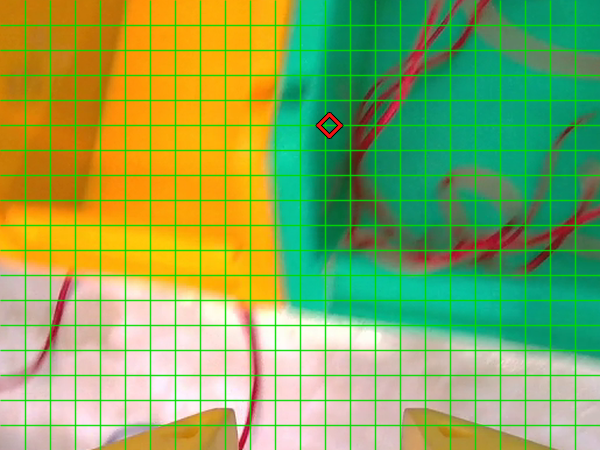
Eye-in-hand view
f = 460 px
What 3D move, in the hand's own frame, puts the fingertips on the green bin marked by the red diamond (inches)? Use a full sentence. To land the fingertips on the green bin marked by the red diamond, translate the gripper 0.1 in to the right, 1.9 in up and 2.7 in forward.
